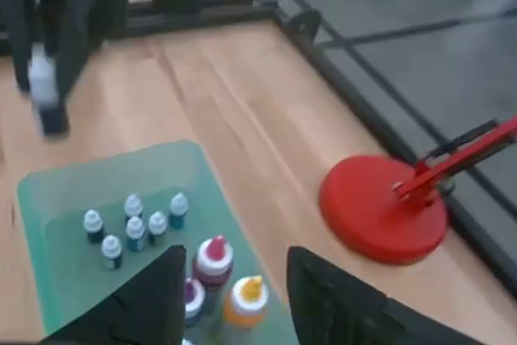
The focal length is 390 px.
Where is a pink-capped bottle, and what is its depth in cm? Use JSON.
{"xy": [213, 259], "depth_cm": 30.9}
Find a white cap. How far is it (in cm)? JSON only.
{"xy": [112, 247], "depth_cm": 37.2}
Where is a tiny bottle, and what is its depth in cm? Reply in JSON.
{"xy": [93, 221], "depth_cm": 38.7}
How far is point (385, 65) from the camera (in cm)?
228.7
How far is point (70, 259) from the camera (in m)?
0.403
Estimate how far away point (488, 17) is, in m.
2.792
